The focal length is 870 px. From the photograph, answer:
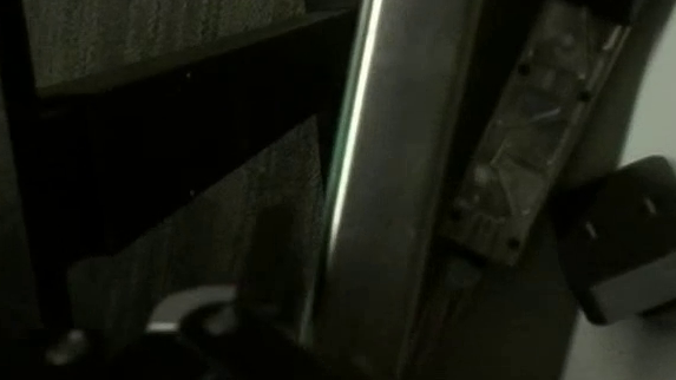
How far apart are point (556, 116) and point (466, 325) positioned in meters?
0.061

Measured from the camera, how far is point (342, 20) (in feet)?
2.897

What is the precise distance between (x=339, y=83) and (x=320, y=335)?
702 mm

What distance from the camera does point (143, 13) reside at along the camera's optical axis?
1104mm

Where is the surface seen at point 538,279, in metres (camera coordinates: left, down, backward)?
(-0.051, 0.022, -0.220)

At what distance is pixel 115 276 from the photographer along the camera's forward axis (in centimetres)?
121.6

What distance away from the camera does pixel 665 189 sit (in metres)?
0.189

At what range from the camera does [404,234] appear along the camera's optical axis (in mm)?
151

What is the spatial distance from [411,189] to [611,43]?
0.245 feet

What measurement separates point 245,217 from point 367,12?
1000mm

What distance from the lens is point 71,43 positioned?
1.141 m

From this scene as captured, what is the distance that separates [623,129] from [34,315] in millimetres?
159

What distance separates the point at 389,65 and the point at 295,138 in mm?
939

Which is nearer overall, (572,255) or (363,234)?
(363,234)

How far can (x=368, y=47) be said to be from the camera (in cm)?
14.4

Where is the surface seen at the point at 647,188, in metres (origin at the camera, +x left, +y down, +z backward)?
(-0.070, 0.000, -0.193)

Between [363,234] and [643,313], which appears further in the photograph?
[643,313]

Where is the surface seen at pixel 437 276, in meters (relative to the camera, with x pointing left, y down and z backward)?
(-0.025, 0.021, -0.216)

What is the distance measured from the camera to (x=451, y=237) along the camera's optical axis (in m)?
0.209

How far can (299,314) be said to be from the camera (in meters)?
0.154
